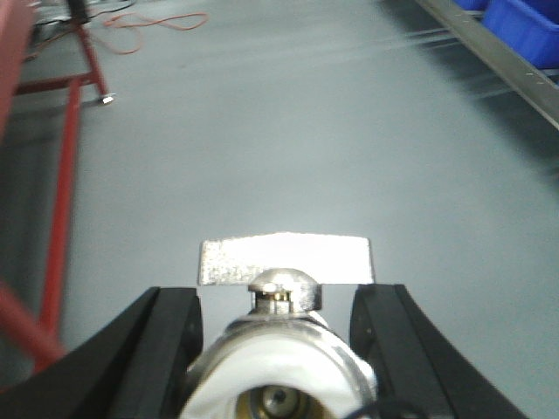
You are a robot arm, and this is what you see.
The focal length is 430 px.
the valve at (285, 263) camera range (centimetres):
15
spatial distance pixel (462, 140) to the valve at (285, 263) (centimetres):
172
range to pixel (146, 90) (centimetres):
200
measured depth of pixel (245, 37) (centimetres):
225
